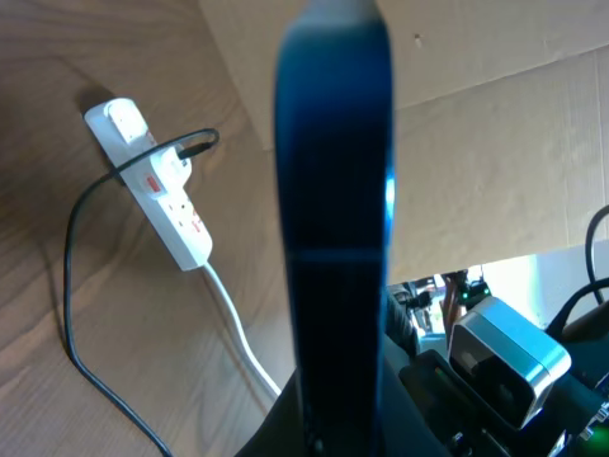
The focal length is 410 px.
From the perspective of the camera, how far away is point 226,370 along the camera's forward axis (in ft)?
1.828

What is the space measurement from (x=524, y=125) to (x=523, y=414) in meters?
0.749

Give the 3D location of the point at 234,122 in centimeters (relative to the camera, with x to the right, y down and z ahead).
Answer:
(-13.1, -20.2, 80.2)

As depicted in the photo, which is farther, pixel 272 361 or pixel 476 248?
pixel 476 248

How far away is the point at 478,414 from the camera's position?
197 millimetres

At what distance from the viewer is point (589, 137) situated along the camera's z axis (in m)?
0.756

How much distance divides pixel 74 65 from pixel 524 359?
49.0 cm

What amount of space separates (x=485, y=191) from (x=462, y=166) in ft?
0.256

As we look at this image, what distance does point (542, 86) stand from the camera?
0.731 m

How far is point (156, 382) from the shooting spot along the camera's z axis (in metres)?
0.435

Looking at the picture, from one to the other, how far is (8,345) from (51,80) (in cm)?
24.9

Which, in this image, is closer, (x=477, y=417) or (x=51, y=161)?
(x=477, y=417)

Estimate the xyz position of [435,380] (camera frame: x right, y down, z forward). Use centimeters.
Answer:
(6.9, 8.0, 21.1)

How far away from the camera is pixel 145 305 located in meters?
0.450

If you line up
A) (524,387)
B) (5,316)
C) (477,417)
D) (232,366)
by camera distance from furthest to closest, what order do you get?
1. (232,366)
2. (5,316)
3. (477,417)
4. (524,387)

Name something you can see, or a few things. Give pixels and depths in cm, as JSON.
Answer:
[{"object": "cardboard wall", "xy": [510, 140], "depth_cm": 79.4}]

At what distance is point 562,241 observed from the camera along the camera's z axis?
2.892 feet

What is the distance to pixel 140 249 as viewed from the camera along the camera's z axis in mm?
467
